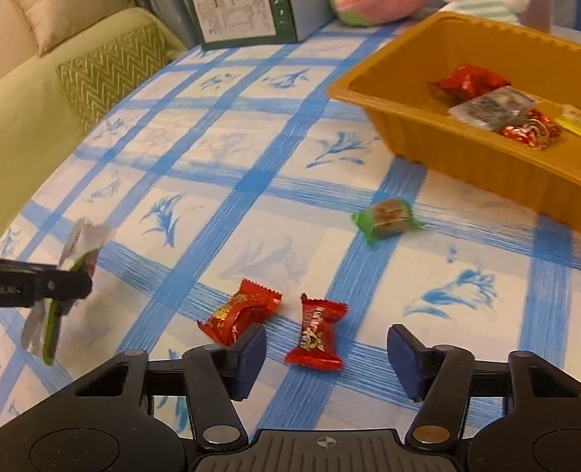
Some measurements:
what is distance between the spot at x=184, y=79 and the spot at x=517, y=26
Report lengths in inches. 18.0
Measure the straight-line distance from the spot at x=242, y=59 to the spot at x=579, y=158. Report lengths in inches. 18.2
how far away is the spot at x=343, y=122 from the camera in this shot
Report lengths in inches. 12.6
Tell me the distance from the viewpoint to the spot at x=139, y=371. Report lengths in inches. 3.1
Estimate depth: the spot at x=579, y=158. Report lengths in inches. 8.6
